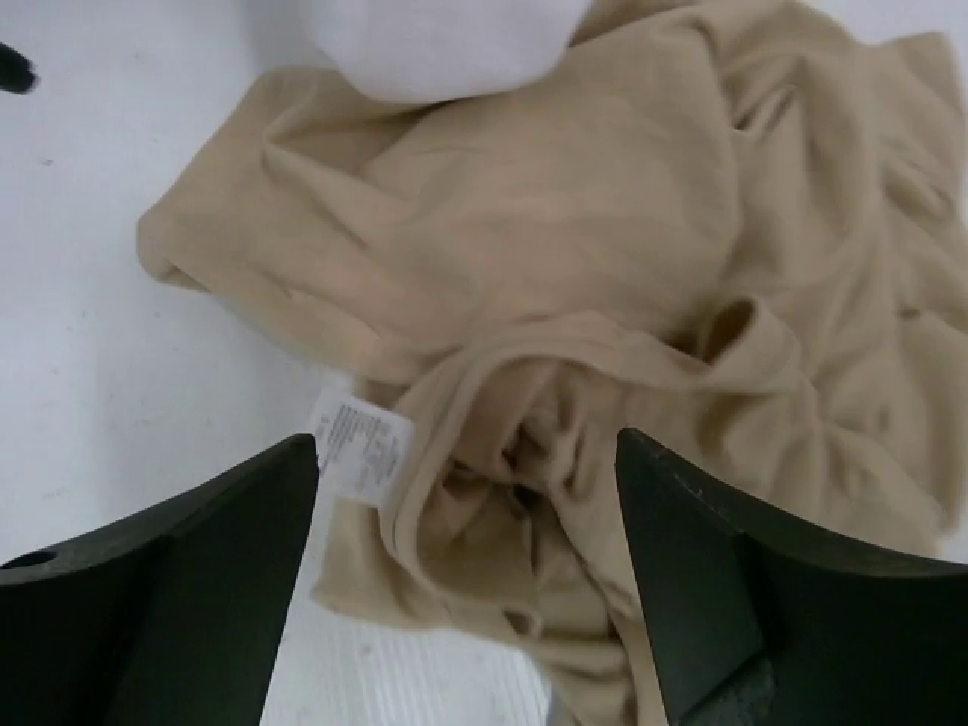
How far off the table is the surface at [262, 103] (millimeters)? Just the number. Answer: 22
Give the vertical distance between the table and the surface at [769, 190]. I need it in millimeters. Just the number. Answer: 58
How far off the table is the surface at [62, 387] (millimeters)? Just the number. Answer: 0
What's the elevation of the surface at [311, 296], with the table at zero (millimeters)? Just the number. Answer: 20
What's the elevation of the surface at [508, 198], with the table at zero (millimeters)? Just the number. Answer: 47
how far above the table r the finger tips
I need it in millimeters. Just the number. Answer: 98
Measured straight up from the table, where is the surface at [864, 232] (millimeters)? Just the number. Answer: 53
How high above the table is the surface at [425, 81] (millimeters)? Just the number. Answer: 87
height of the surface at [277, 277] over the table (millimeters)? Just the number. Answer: 19
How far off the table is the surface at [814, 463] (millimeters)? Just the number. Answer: 41
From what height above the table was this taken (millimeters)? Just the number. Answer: 248
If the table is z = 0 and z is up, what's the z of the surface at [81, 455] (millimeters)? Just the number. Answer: 0
